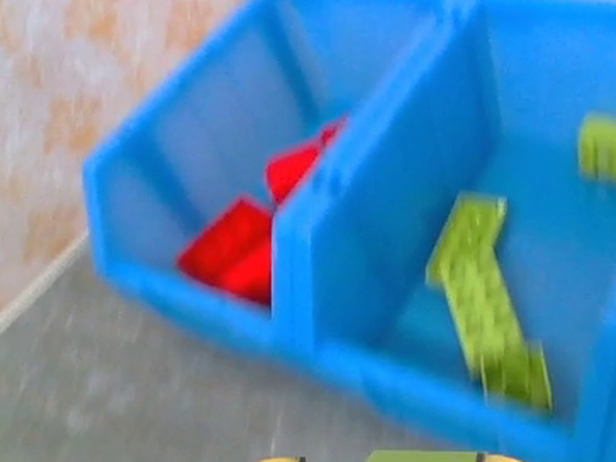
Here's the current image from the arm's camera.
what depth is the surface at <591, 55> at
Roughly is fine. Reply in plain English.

The estimated depth of the surface at <591, 55> from the camera is 14 inches.

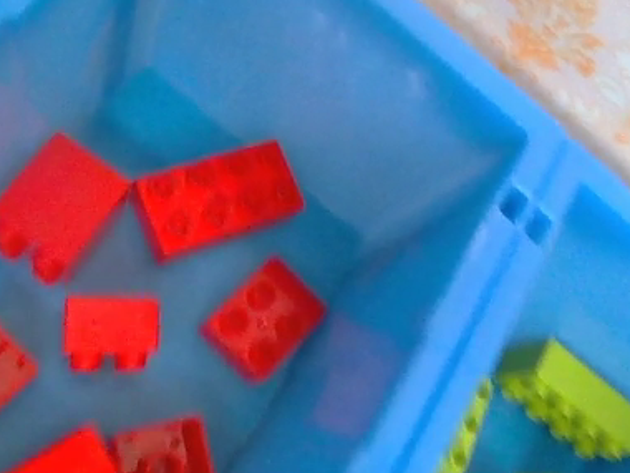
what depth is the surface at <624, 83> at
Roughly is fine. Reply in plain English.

The estimated depth of the surface at <624, 83> from the camera is 13 inches.

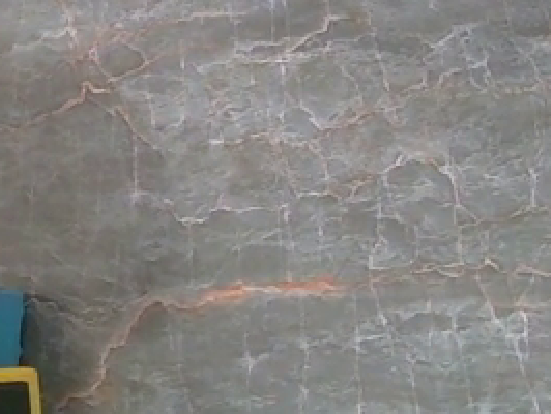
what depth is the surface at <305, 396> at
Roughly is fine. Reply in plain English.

The estimated depth of the surface at <305, 396> from the camera is 11 inches.

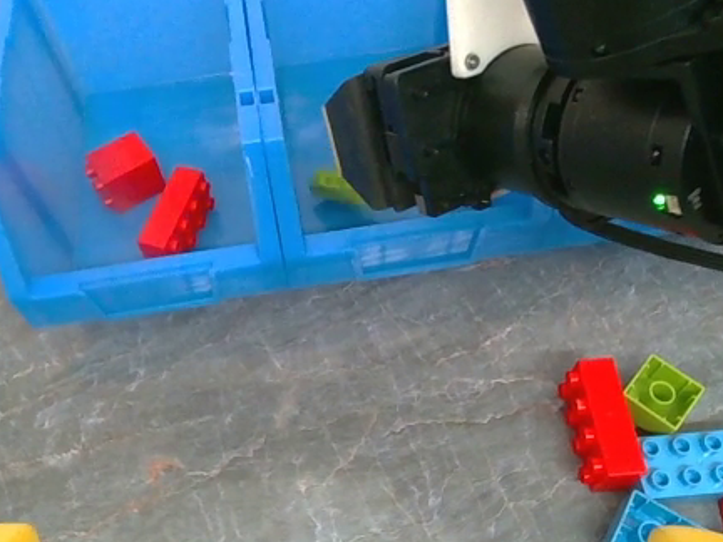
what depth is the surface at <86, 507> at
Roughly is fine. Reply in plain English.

The estimated depth of the surface at <86, 507> from the camera is 13 inches.

